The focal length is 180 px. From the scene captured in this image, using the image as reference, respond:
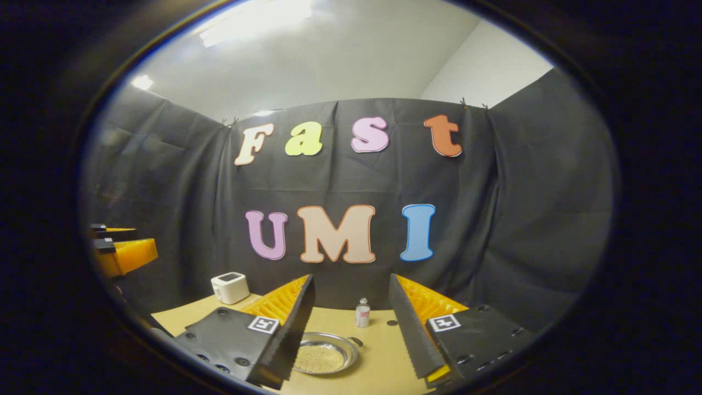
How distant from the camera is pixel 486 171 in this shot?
71.6 centimetres

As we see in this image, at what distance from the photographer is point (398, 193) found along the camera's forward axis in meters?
0.792

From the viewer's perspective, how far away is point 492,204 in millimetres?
694

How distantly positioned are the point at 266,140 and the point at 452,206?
1091 mm

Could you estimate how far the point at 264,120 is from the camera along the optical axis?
91.7cm

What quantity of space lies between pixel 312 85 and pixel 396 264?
1.929 meters

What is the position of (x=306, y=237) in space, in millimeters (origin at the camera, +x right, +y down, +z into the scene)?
(-219, 196, 819)

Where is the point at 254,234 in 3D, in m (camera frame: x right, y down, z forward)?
(-0.514, 0.197, 0.814)

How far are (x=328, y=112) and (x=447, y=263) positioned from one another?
111.9 centimetres

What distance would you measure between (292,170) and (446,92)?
1.562 m

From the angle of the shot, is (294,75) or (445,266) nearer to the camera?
(445,266)

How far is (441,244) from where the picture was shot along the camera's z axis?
0.744 m

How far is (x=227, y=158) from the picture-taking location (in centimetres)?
87.5

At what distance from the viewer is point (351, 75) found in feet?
4.622

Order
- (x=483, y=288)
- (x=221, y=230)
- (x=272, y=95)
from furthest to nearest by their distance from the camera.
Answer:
1. (x=272, y=95)
2. (x=221, y=230)
3. (x=483, y=288)

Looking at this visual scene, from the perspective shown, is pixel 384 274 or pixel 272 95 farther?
pixel 272 95

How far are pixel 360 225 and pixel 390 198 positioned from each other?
0.197m

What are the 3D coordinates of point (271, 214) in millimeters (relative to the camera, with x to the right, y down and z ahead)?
(-414, 76, 833)

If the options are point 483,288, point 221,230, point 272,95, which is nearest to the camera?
point 483,288

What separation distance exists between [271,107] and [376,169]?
1257mm

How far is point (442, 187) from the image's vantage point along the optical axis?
2.517 ft

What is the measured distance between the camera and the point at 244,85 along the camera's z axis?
1.063 m

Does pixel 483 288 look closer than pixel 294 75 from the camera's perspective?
Yes
